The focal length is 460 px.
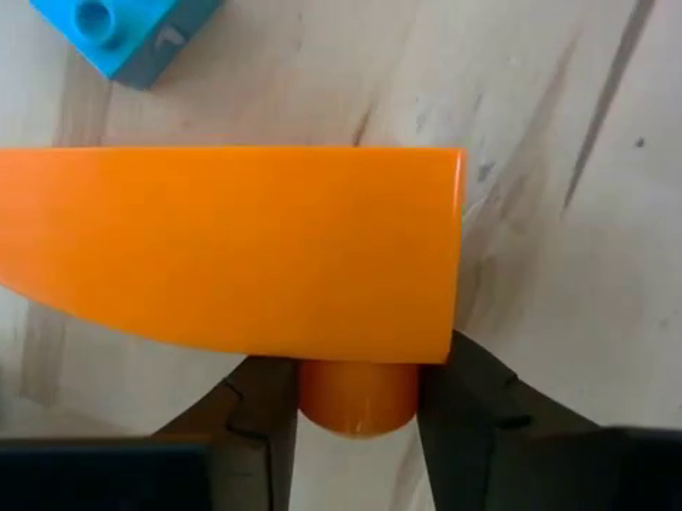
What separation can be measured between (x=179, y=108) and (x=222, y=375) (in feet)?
0.240

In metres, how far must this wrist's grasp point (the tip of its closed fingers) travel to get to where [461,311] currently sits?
0.035

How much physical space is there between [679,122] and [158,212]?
123mm

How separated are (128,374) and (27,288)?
52 mm

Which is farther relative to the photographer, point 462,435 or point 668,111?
point 668,111

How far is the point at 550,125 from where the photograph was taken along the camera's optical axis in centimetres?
11.7

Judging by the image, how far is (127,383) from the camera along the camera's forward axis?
0.128m

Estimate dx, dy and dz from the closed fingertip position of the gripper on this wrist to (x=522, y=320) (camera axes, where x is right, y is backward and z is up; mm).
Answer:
(47, -18, 3)

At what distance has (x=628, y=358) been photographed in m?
0.131

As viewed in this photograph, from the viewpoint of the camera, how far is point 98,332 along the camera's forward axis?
0.125m

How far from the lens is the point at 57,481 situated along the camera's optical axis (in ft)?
0.112

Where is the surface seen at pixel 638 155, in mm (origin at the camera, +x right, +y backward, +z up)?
(73, -119, 25)

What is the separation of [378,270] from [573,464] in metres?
0.039

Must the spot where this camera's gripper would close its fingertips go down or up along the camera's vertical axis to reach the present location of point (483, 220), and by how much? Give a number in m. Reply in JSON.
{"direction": "up", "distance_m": 0.029}

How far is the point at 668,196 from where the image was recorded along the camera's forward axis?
12.1cm

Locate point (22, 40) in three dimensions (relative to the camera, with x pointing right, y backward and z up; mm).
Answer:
(-79, -107, 53)

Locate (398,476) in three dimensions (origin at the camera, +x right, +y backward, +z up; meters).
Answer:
(0.017, -0.137, -0.066)

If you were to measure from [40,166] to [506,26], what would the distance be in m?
0.106

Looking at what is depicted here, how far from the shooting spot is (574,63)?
0.114 meters

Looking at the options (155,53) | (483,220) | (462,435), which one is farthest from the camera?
(483,220)

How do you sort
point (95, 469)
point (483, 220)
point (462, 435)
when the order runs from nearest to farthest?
point (95, 469) < point (462, 435) < point (483, 220)

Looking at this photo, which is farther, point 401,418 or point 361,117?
point 361,117

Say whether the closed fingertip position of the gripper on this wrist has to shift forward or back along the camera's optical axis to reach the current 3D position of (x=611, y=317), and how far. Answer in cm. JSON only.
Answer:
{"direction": "forward", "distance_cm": 1.8}

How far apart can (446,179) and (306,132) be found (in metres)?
0.052

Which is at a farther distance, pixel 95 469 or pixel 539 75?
pixel 539 75

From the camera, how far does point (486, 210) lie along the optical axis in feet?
0.396

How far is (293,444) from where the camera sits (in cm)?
8.5
